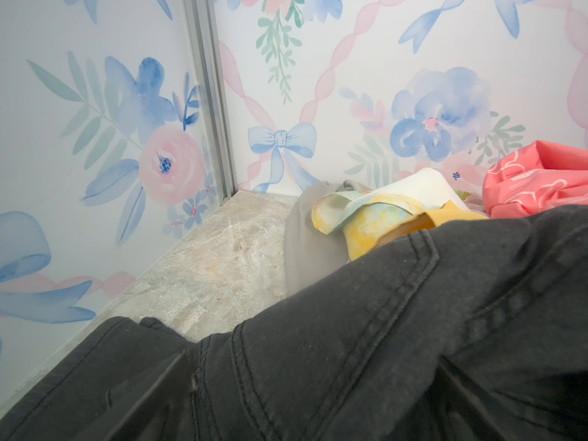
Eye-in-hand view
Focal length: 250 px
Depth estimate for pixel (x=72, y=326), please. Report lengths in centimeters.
30.2 centimeters.

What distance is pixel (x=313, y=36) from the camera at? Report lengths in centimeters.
40.3 centimeters.

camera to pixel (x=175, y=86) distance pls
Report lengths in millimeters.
409 millimeters.

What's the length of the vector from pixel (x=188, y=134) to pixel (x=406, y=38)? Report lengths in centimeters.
38.2 centimeters.

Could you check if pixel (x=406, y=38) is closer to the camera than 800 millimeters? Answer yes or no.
Yes.

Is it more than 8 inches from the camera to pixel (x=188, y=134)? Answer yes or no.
Yes.

